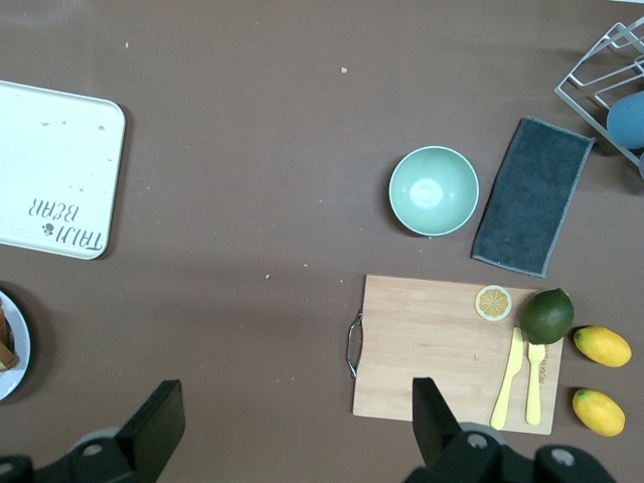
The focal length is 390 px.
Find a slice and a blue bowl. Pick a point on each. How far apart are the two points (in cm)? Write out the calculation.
Slice: at (493, 302), depth ≈ 62.1 cm
Blue bowl: at (435, 181), depth ≈ 61.1 cm
Offset in the image plane ≈ 21.5 cm
Depth offset = 62.1 − 61.1 = 1.0 cm
Total distance = √(offset in the image plane² + depth offset²) = √(21.5² + 1.0²) = 21.5 cm
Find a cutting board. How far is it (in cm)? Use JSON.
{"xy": [424, 329], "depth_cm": 62.9}
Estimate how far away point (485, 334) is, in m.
0.626
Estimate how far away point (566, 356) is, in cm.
63.4
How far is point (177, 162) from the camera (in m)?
0.640
